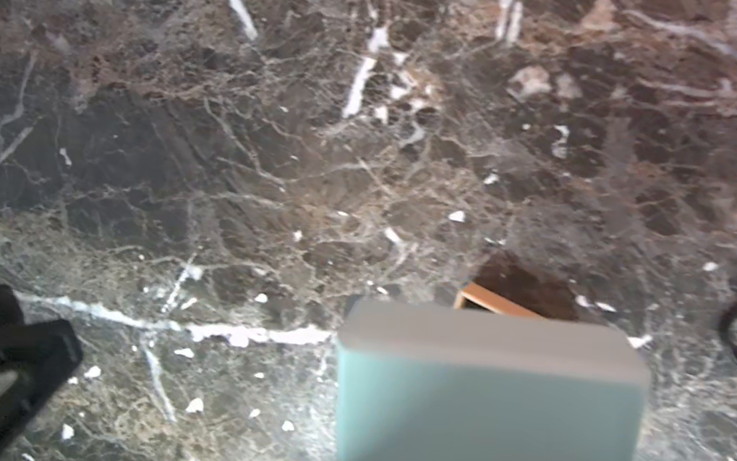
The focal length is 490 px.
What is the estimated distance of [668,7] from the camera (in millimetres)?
166

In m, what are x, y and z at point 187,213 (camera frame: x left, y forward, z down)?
(0.079, 0.244, -0.008)

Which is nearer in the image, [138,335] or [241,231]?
[241,231]

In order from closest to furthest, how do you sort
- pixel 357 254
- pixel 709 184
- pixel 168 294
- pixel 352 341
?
pixel 352 341, pixel 709 184, pixel 357 254, pixel 168 294

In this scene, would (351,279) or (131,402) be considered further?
(131,402)

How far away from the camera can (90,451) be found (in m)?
0.27

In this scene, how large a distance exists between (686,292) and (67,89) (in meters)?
0.29

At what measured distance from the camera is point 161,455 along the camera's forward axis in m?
0.25

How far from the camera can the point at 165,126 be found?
0.805 ft

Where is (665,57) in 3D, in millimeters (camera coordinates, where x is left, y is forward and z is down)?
(-115, 167, -62)

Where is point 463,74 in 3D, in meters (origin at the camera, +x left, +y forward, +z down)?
(-0.040, 0.195, -0.060)

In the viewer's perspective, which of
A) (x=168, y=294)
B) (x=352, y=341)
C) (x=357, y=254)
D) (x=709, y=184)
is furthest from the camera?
(x=168, y=294)

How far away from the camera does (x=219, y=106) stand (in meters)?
0.23

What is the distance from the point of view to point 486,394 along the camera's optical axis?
0.247 feet

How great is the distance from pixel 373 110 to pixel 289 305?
8.7 centimetres

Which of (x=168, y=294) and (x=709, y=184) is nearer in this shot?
(x=709, y=184)

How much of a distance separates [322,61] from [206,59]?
0.06 m

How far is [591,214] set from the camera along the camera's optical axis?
18.0 cm

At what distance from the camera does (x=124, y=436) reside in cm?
26.1

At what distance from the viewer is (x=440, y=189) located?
20.2 centimetres

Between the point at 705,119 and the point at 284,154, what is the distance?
0.17 meters

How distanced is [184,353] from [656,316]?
0.21 metres

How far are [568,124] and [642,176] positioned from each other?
3.5cm
